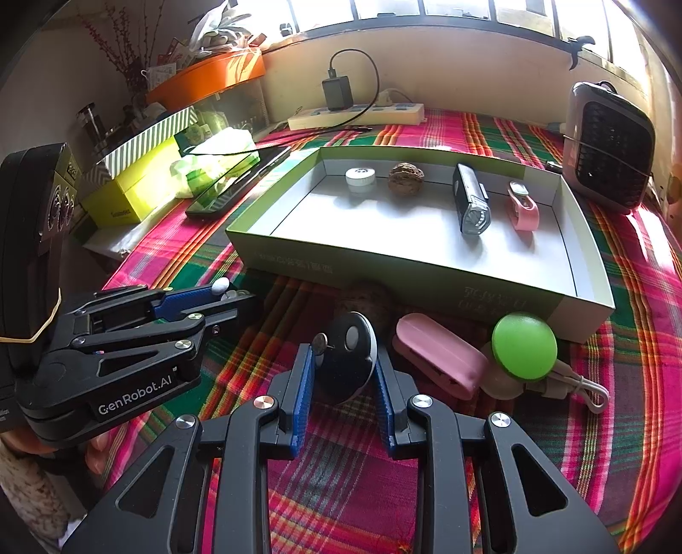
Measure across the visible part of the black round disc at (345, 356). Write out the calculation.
Physical size ≈ 3.7 cm
Endpoints: (341, 314), (349, 398)
Size in pixels = √((349 - 341)² + (398 - 314)²) = 84 px
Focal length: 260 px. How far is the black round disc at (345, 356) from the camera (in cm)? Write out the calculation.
Distance from the camera = focal length × physical size / size in pixels = 260 × 3.7 / 84 = 11.5 cm
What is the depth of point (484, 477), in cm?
5.4
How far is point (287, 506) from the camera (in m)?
0.087
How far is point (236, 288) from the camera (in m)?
0.177
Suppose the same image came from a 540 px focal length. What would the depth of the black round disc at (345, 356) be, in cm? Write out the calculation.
Distance from the camera = focal length × physical size / size in pixels = 540 × 3.7 / 84 = 23.8 cm
